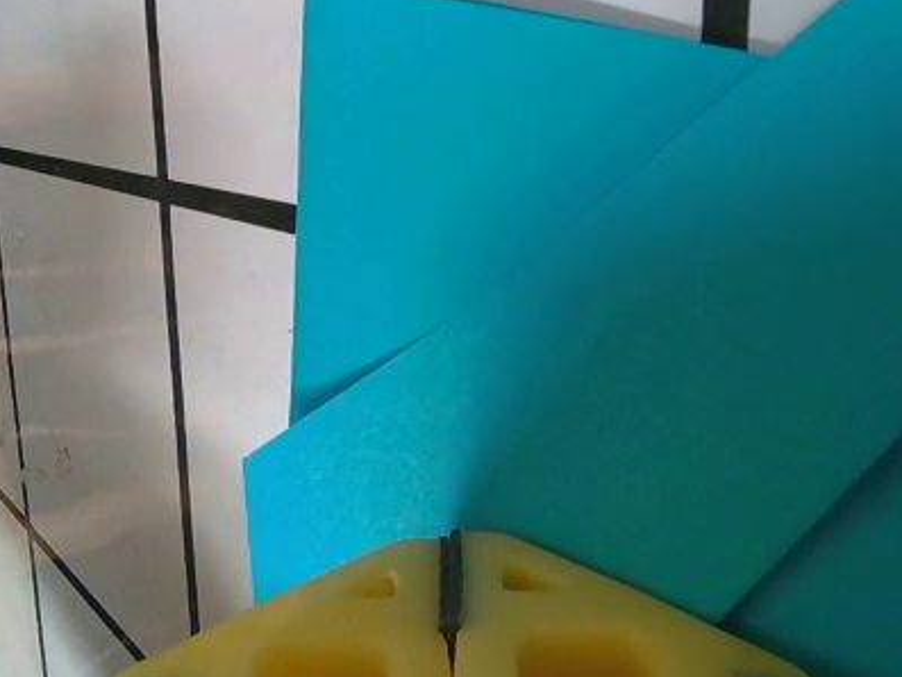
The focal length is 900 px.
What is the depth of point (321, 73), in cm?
10.0
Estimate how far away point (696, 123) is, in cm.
6.5
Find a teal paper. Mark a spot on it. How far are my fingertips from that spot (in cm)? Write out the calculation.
Where the fingertips would meet: at (453, 588), depth ~ 9.3 cm
Teal paper: at (678, 385), depth ~ 6.9 cm
Ahead = object depth - fingertip depth = 6.9 - 9.3 = -2.4 cm
Right of the fingertips ~ 1.7 cm
Down from the fingertips ~ -2.5 cm
Straight-line distance = sqrt(ahead**2 + right**2 + down**2) = sqrt((-2.4)**2 + 1.7**2 + (-2.5)**2) = 3.9 cm
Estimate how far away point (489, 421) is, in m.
0.085
